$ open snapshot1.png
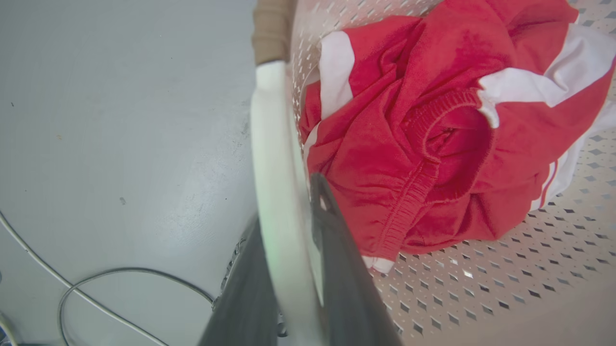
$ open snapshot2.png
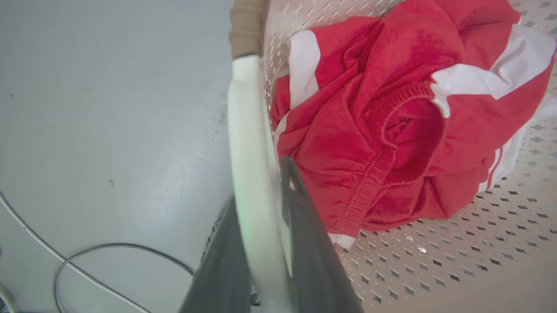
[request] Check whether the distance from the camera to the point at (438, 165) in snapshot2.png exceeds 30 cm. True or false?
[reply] false
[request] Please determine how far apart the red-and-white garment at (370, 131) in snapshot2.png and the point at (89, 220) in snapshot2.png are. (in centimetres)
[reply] 49.4 cm
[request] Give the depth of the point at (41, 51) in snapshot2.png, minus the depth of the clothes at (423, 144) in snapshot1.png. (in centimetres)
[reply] 12.3 cm
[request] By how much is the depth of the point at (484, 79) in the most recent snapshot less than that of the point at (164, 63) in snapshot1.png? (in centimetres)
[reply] 14.8 cm
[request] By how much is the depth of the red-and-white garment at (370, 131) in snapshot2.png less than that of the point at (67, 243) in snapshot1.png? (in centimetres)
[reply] 16.9 cm
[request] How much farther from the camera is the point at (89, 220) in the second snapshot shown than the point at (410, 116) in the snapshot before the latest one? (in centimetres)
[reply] 17.6 cm
